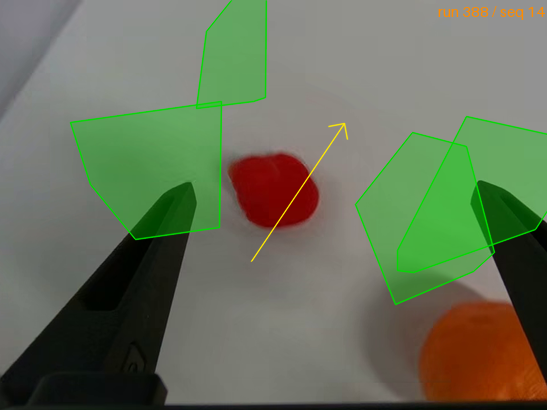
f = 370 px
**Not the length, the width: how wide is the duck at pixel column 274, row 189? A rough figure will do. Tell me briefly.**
The estimated width of the duck at pixel column 274, row 189 is 2 in.

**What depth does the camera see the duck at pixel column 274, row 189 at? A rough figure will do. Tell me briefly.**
Along the camera's viewing axis, the duck at pixel column 274, row 189 is 8 in out.

